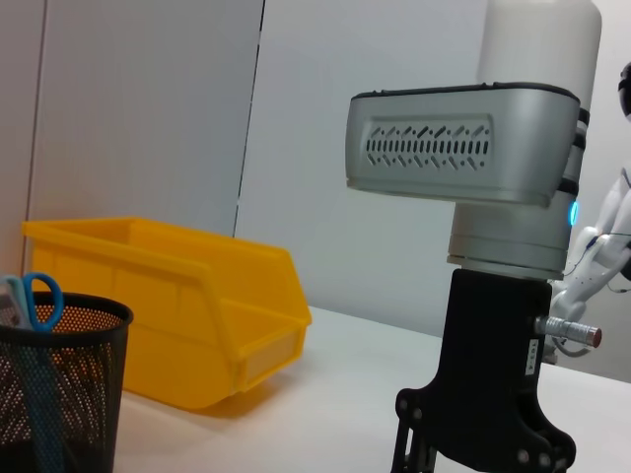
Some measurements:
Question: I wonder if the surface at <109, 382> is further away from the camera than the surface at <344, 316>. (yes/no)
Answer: no

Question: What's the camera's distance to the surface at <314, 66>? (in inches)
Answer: Roughly 33.7 inches from the viewpoint.

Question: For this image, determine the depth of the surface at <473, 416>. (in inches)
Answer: It's roughly 11.0 inches from the lens.

